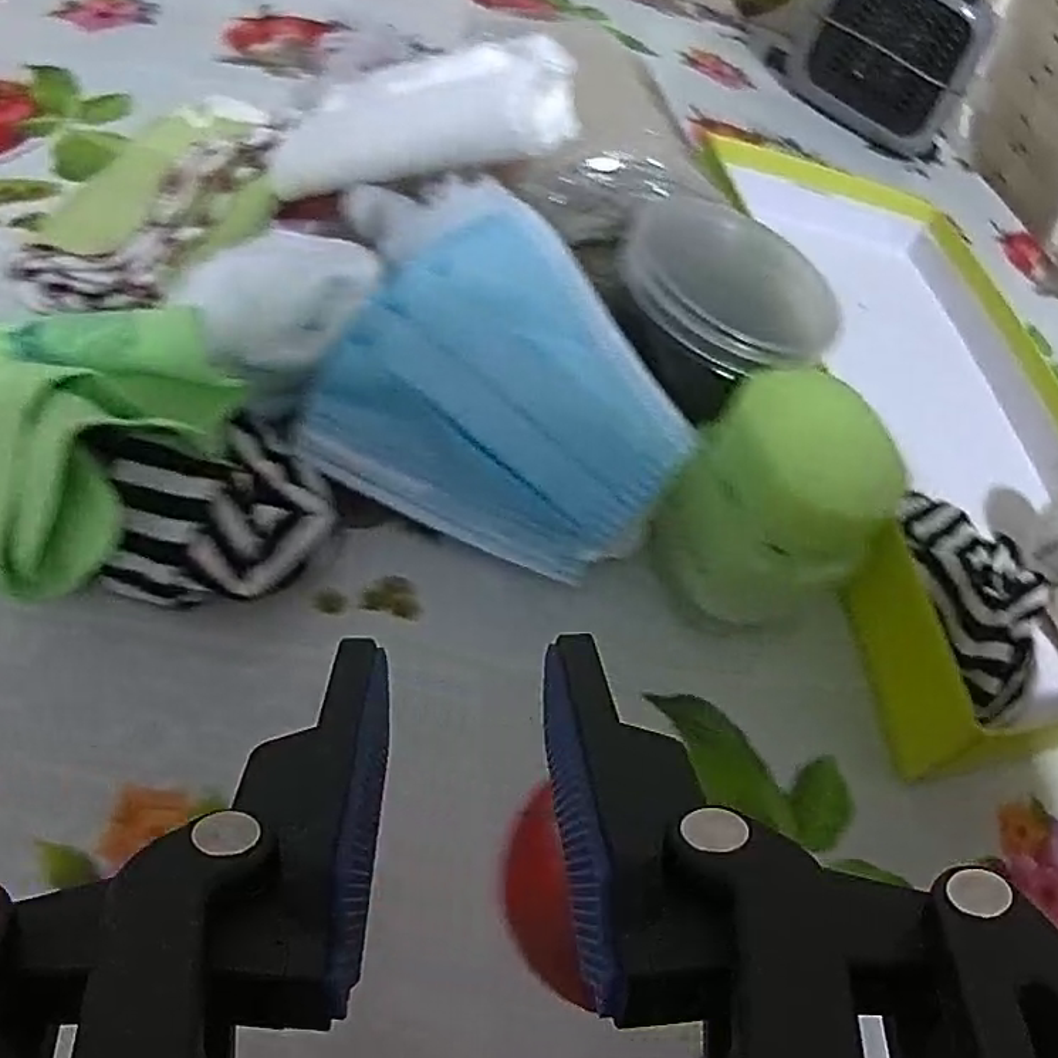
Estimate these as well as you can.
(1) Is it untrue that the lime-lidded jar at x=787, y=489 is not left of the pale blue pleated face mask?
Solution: no
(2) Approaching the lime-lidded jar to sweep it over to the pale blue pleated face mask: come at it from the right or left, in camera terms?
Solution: right
